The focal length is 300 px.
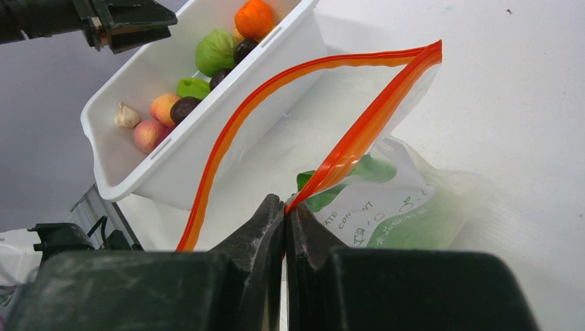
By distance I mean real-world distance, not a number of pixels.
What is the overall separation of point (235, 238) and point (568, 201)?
35.6 centimetres

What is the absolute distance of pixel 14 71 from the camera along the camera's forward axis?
548 millimetres

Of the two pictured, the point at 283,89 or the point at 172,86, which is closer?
the point at 283,89

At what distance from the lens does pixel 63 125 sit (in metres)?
0.630

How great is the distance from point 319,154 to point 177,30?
389 mm

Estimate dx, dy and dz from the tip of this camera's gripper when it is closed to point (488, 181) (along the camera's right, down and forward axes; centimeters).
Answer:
(22.6, 0.2, 18.5)

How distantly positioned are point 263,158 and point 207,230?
0.489 feet

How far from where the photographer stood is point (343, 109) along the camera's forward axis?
1.555 ft

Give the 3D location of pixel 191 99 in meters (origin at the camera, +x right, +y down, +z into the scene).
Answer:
(-0.188, -0.123, 0.565)

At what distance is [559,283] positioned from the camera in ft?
0.882

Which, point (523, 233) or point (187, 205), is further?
point (187, 205)

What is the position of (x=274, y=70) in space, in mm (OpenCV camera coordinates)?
(-22, -136, 433)

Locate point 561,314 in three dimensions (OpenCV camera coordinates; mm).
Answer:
(239, 133, 260)

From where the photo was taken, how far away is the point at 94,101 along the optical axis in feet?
1.810

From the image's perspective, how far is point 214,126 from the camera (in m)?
0.420

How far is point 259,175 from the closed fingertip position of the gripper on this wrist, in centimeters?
34.1

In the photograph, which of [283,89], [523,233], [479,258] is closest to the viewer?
[479,258]

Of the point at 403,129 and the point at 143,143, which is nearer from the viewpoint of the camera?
the point at 403,129

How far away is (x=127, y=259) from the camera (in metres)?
0.034

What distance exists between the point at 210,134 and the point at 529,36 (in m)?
0.450

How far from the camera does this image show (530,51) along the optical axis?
1.247 ft

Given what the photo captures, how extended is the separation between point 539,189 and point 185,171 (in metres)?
0.435

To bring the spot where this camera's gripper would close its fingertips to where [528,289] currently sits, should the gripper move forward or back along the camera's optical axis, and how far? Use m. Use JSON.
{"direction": "forward", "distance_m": 0.127}

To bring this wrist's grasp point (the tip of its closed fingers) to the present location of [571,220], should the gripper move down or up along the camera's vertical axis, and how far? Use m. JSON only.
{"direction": "down", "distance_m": 0.036}

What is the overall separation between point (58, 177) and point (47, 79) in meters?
0.219

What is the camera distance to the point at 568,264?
0.893ft

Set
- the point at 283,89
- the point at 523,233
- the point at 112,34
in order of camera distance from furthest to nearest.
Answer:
the point at 283,89 > the point at 112,34 > the point at 523,233
